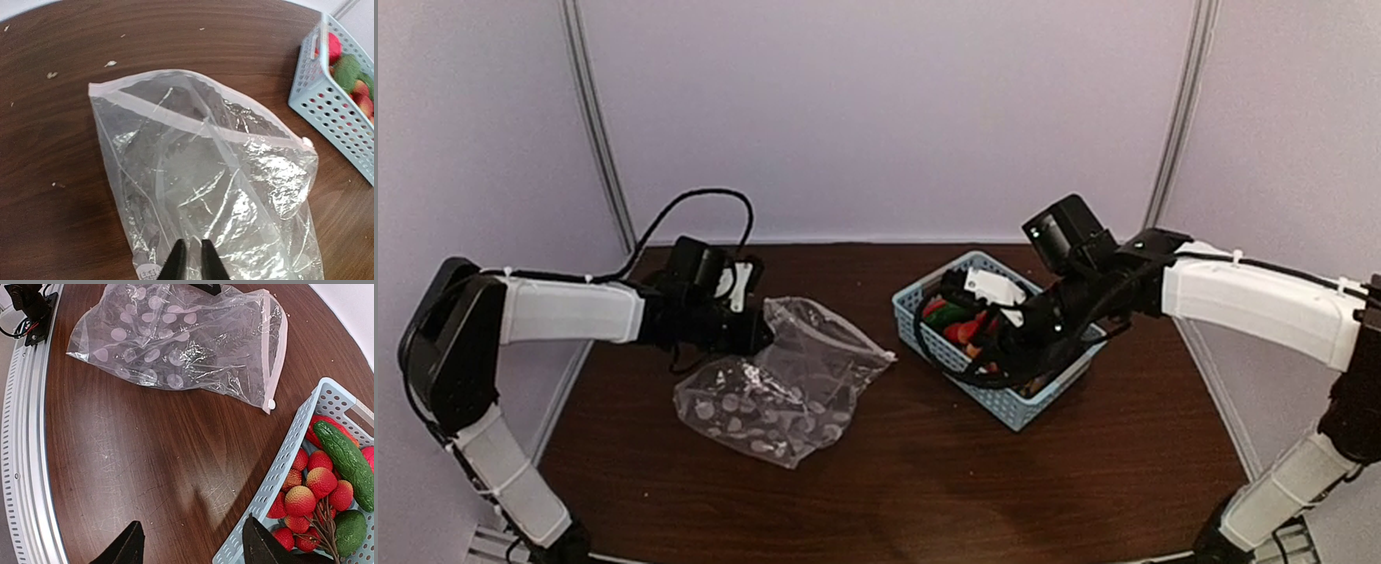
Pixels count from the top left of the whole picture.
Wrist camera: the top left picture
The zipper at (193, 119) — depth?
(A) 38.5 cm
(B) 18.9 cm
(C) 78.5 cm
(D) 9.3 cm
(B) 18.9 cm
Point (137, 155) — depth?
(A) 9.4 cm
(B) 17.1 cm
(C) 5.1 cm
(B) 17.1 cm
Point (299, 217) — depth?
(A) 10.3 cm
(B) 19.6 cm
(B) 19.6 cm
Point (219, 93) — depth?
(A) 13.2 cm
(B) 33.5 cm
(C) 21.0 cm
(C) 21.0 cm
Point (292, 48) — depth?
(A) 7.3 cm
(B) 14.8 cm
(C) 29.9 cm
(C) 29.9 cm
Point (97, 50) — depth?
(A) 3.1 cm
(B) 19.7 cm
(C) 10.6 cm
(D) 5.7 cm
(B) 19.7 cm
